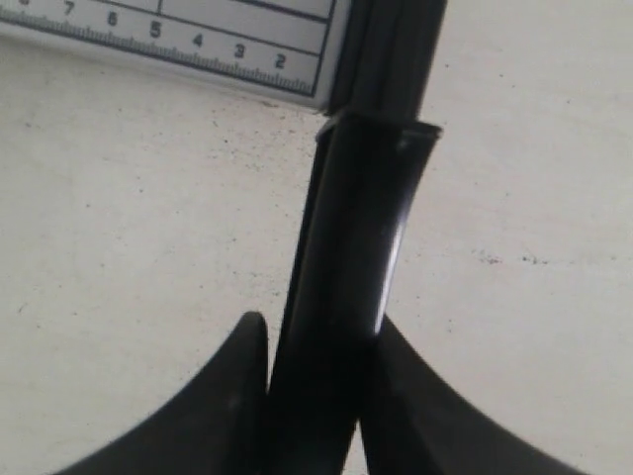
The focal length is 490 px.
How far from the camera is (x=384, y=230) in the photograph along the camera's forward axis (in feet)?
0.285

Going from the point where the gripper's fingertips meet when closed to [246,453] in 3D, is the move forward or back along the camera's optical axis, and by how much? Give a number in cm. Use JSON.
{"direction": "back", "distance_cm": 3.4}

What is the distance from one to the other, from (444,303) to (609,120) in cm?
8.3

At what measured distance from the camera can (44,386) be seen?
172 millimetres

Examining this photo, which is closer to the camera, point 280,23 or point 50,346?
point 280,23

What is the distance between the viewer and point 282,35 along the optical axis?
0.389 ft

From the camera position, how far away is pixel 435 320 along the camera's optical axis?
0.175 meters

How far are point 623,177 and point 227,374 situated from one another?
0.499 feet

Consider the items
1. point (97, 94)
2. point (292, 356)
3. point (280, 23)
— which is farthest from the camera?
point (97, 94)

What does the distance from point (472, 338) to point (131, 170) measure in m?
0.132

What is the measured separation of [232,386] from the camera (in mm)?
83

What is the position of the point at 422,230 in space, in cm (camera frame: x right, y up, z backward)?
(3.7, -0.5, -16.9)

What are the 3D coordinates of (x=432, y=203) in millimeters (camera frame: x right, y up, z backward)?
(40, 5, -167)

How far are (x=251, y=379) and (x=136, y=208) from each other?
0.093 metres

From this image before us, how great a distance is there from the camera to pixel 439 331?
0.176 meters

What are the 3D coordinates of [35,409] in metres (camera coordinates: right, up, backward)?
(-0.098, -0.068, -0.173)

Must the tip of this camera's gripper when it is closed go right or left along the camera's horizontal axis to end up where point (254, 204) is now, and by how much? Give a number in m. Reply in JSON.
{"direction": "left", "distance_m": 0.020}

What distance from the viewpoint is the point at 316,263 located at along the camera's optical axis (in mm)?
89

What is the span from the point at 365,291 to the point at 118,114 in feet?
0.359

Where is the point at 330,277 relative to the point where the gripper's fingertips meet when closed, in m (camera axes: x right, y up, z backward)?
(0.003, 0.021, 0.032)

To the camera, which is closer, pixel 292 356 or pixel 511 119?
pixel 292 356

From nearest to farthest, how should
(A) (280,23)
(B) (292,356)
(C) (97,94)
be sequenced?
(B) (292,356)
(A) (280,23)
(C) (97,94)

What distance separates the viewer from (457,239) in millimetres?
170

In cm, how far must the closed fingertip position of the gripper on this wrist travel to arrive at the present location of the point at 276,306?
5.2

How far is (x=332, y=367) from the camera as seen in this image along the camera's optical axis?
0.092m
